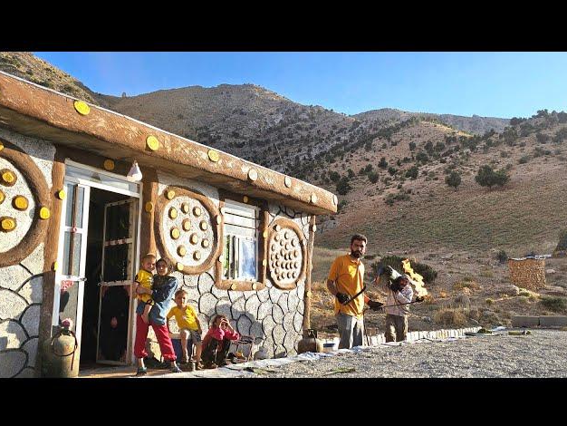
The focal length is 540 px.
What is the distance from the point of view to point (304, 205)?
32.2 feet

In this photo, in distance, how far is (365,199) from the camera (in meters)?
42.7

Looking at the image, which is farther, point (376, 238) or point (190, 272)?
point (376, 238)

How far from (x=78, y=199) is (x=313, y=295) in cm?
1506

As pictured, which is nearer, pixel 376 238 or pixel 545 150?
pixel 376 238

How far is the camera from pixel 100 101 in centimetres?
6514

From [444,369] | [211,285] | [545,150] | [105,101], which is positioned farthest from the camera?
[105,101]

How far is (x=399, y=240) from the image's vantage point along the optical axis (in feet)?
112

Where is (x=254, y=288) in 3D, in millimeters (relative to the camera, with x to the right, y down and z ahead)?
(-479, 1231, 8864)

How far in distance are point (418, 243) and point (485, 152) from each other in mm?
16674

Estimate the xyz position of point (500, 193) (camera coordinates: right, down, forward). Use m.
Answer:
(15.14, -1.36, 38.01)

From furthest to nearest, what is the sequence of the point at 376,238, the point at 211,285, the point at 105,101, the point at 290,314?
the point at 105,101 → the point at 376,238 → the point at 290,314 → the point at 211,285

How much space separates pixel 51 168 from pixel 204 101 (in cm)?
6985

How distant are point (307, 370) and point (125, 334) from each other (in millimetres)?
2939

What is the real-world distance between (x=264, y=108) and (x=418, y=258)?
4467 cm

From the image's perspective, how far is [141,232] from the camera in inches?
280

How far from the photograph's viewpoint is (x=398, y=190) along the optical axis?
138 feet

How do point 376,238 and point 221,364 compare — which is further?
point 376,238

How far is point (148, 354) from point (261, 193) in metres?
3.27

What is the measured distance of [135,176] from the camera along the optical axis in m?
6.48

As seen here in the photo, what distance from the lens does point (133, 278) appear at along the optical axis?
7.07 meters

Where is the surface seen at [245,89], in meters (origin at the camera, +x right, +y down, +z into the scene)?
(-5.38, -17.70, 78.07)

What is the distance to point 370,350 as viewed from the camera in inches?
273
